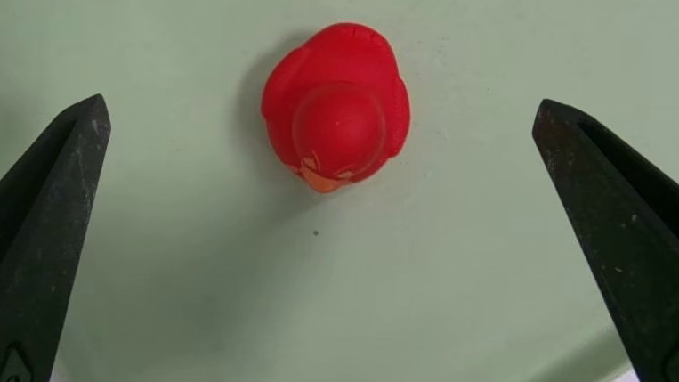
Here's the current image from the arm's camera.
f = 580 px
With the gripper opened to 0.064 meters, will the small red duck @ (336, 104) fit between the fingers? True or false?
true
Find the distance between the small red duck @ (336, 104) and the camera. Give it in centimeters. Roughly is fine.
16 centimeters
